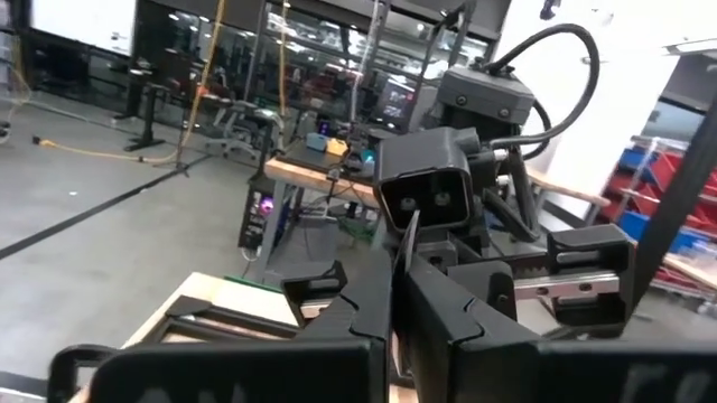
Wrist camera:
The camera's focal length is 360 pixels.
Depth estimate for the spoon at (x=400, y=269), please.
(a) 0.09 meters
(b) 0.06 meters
(a) 0.09 meters
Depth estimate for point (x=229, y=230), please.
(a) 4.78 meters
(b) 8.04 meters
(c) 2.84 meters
(c) 2.84 meters
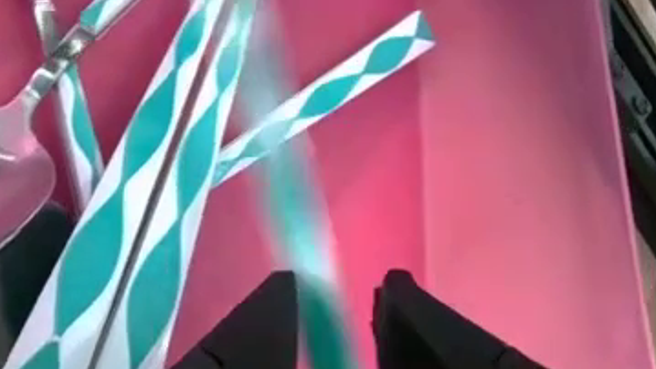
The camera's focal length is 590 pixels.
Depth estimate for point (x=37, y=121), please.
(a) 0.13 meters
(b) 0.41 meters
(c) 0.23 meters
(a) 0.13 meters
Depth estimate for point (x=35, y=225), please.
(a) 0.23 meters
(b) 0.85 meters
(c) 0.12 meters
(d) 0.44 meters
(c) 0.12 meters
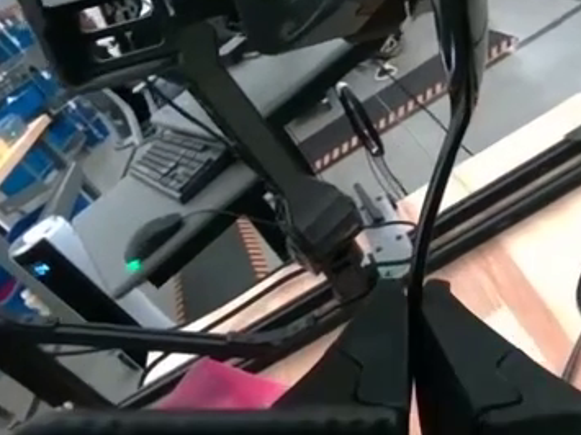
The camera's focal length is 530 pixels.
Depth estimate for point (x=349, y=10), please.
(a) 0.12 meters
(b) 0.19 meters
(a) 0.12 meters
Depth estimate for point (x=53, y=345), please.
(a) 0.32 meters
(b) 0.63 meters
(b) 0.63 meters
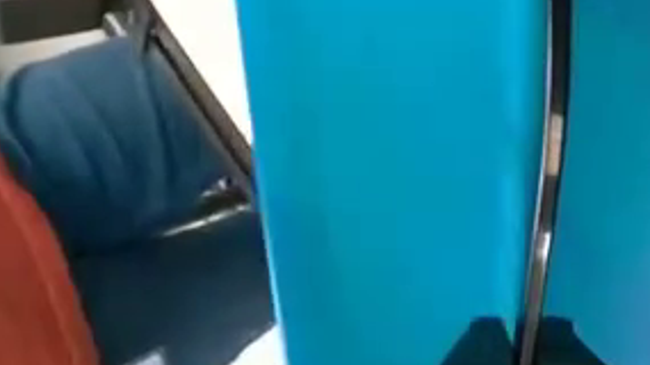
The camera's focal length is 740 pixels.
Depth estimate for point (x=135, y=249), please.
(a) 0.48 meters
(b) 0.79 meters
(b) 0.79 meters
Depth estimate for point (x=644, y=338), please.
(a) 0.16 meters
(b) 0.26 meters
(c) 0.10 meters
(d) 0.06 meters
(a) 0.16 meters
